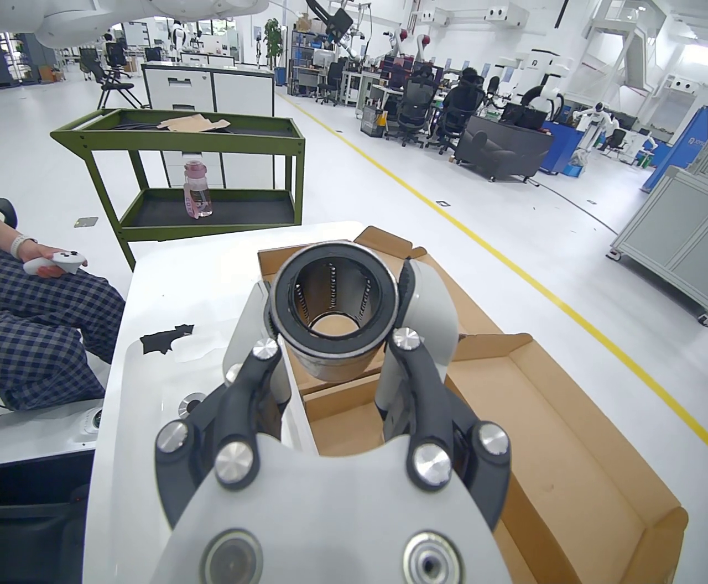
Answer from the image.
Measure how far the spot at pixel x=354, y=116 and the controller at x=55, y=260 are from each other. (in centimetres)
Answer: 537.5
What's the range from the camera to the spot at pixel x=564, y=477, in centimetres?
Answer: 31.4
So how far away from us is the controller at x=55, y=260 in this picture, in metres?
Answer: 0.581
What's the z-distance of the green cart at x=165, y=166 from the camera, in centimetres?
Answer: 178.4
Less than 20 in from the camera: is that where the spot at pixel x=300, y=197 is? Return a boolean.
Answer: false
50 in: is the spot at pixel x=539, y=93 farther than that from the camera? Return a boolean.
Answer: true
